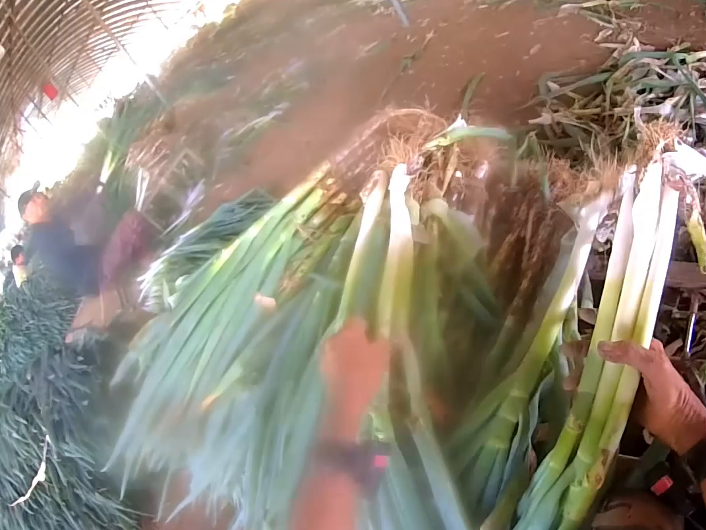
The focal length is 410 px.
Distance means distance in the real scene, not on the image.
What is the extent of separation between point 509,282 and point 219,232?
140.2cm

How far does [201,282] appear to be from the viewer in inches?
26.66

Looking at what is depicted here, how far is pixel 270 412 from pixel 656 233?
59.5 centimetres

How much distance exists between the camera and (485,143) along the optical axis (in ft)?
2.364

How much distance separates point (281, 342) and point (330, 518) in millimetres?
352

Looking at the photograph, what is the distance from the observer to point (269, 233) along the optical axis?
70.5 centimetres

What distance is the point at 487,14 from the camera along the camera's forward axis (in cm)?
181.8

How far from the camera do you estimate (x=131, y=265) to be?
208.2cm

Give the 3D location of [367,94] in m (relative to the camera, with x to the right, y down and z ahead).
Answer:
(0.050, -0.841, 1.896)

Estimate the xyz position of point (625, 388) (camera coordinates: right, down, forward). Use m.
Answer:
(0.264, 0.127, 0.323)

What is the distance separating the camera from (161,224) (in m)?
2.393

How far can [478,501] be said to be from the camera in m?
0.411

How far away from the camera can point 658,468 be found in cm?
29.7

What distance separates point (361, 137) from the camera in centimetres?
79.2

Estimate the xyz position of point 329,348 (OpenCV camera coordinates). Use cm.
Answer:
(-2.8, 9.3, 45.2)

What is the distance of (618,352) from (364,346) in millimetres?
280
